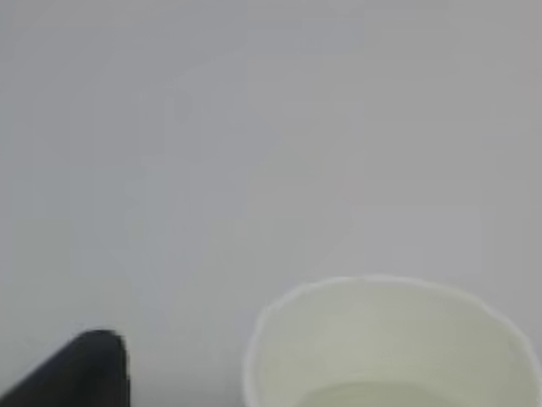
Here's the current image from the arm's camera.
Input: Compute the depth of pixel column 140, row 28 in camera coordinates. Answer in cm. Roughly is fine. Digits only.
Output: 33
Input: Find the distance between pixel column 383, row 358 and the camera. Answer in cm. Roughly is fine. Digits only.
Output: 29
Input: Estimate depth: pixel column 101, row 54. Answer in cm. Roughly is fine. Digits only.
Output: 34
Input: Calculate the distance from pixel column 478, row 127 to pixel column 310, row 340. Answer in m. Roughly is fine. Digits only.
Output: 0.12
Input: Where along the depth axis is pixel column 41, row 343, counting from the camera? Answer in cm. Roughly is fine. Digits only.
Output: 41
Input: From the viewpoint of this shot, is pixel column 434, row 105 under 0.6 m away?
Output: Yes
